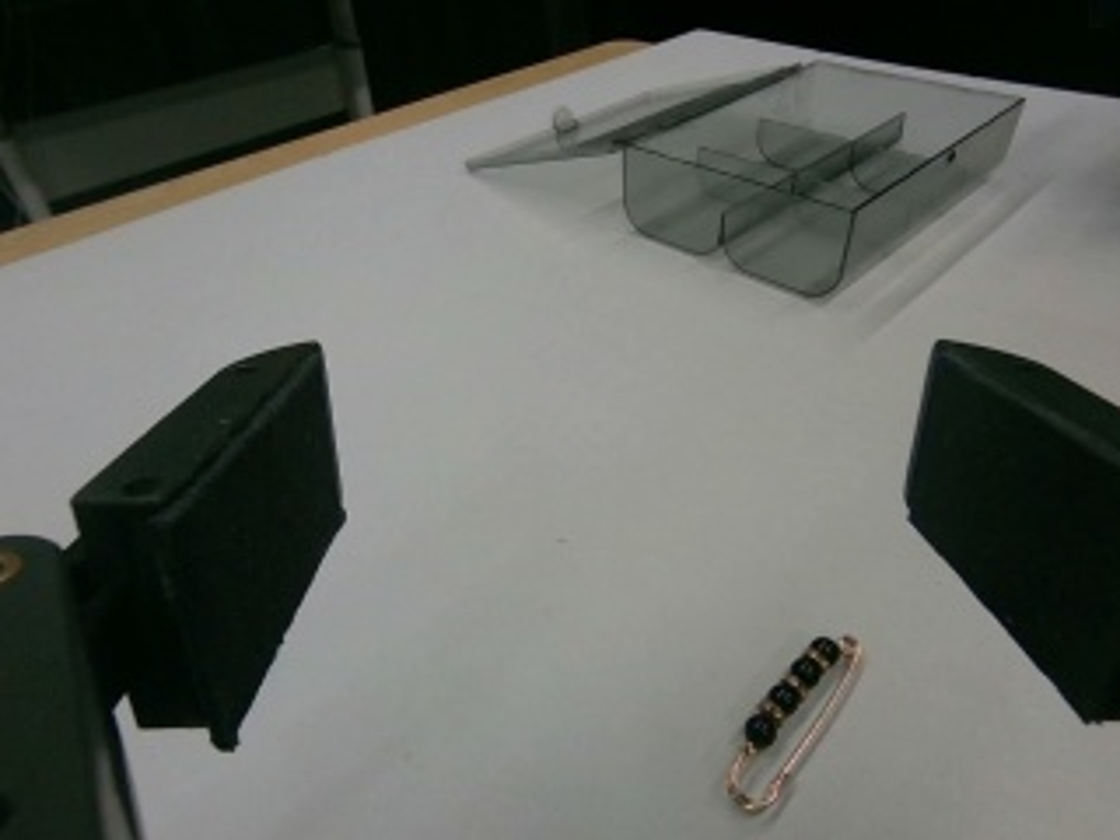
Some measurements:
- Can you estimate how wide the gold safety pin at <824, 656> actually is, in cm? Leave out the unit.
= 1.6
